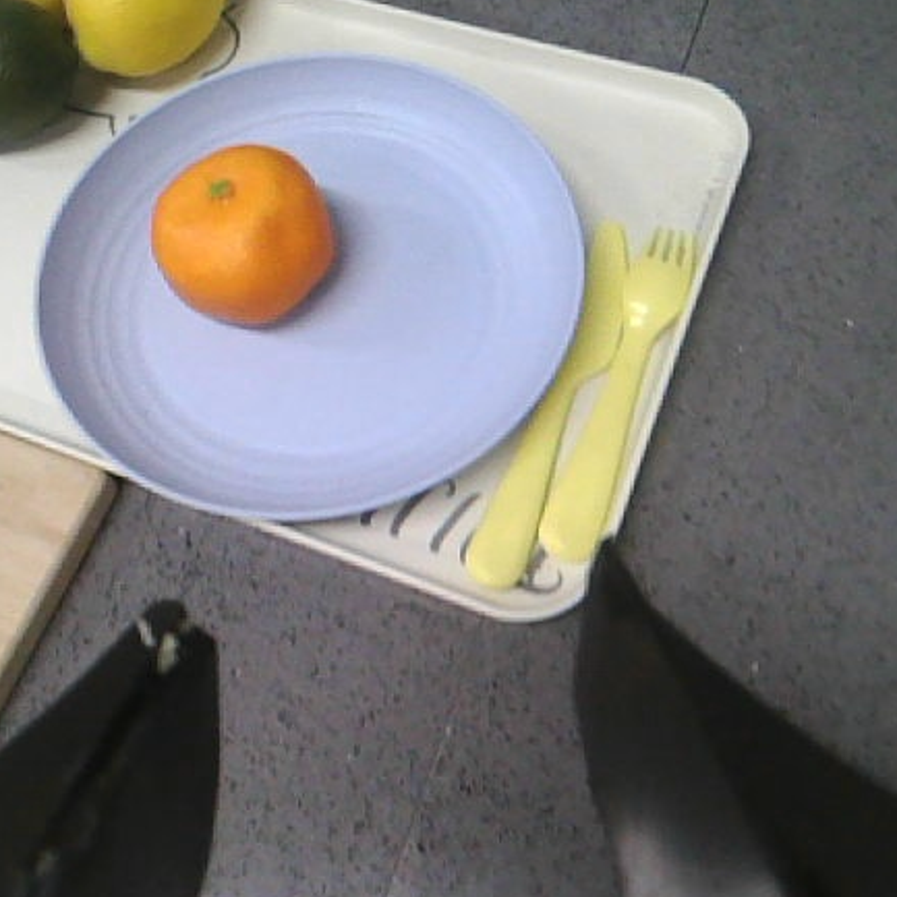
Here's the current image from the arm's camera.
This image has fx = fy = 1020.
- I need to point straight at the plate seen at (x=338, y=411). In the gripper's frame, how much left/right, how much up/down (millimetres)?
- 19 mm to the left, 87 mm down
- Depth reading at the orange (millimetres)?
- 392 mm
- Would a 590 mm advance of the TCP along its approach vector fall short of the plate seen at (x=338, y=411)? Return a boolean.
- False
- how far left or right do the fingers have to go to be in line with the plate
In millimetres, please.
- 19 mm to the left
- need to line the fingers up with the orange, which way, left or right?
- Left
